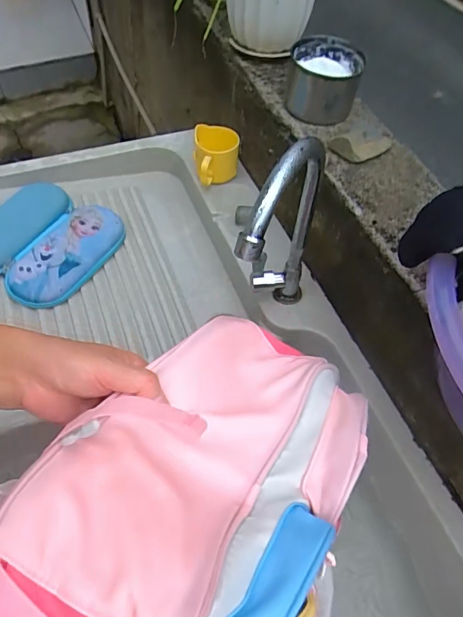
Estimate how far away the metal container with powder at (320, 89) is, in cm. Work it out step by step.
Opposite edges: (324, 35), (324, 125)
Actual size: about 13.3 cm
Size in the image = 125 - 35 = 90 px
Focal length: about 440 px
Depth = focal length * actual size / size in the image = 440 * 13.3 / 90 = 65.0 cm
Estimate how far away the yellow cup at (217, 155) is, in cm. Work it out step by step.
Opposite edges: (207, 124), (207, 187)
Actual size: about 10.6 cm
Size in the image = 187 - 124 = 63 px
Depth = focal length * actual size / size in the image = 440 * 10.6 / 63 = 74.0 cm
